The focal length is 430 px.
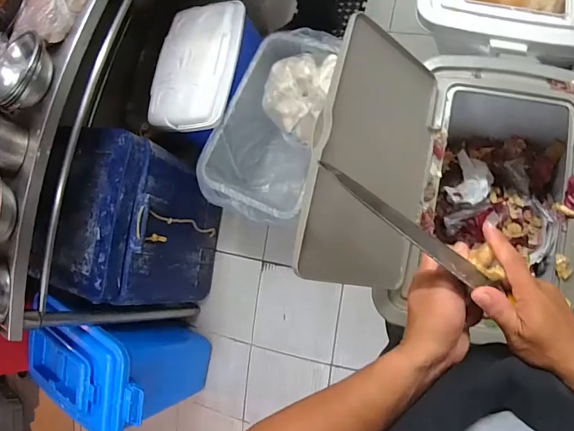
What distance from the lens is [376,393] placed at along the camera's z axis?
0.36 meters

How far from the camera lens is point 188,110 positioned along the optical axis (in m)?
1.32

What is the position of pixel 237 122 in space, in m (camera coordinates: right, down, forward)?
(-0.166, -0.292, 1.350)

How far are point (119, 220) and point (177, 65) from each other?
0.56m

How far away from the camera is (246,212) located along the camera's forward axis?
1.25 meters

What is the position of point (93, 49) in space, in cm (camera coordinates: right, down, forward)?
(-50.8, -38.5, 93.0)

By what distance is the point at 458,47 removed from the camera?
0.73 metres

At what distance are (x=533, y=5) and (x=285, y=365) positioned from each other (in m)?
1.35

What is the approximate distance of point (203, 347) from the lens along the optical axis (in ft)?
4.89

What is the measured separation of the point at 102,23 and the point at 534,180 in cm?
111.1

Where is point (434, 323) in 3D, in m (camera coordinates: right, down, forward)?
(0.129, 0.099, 0.359)

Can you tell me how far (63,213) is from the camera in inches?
45.69

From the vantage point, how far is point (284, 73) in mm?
1245

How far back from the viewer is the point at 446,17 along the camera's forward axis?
0.70 meters

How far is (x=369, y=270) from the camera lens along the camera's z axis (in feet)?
1.70
